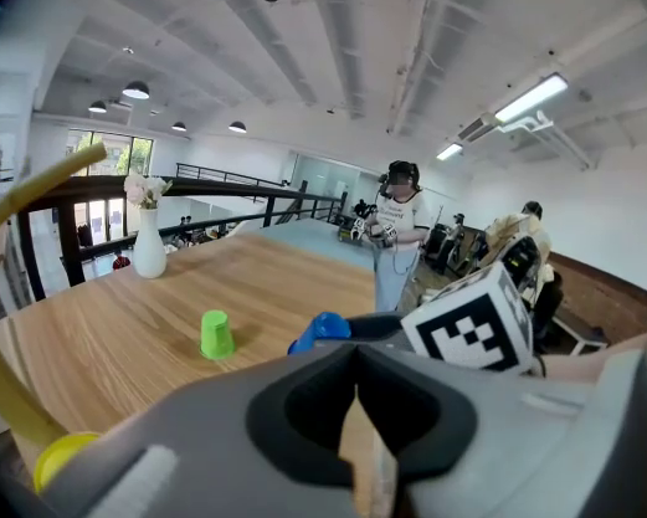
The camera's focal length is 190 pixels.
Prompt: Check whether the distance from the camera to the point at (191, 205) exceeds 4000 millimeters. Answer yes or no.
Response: yes

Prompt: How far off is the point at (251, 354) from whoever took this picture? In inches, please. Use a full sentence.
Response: The z-distance from the camera to the point at (251, 354) is 14.5 inches.

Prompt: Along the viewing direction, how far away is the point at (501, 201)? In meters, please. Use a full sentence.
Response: The point at (501, 201) has a depth from the camera of 3.014 meters.

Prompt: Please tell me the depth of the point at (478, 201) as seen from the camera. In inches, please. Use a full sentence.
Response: From where the picture was taken, the point at (478, 201) is about 152.6 inches away.

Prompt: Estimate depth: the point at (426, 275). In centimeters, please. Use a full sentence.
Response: The range from the camera to the point at (426, 275) is 397.5 centimeters.

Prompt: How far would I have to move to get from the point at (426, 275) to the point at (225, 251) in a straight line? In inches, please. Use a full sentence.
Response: Between the point at (426, 275) and the point at (225, 251), the distance is 168.4 inches.

